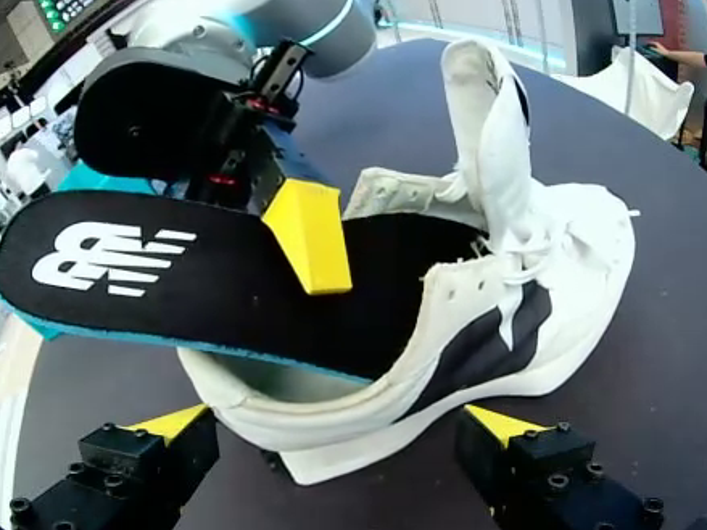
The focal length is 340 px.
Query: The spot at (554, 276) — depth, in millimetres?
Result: 148 mm
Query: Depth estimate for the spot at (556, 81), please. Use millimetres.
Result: 443 mm
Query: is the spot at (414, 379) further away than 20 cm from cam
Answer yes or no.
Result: no
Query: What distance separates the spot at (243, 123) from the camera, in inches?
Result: 5.6 in
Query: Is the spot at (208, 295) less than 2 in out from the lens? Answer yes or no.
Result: no
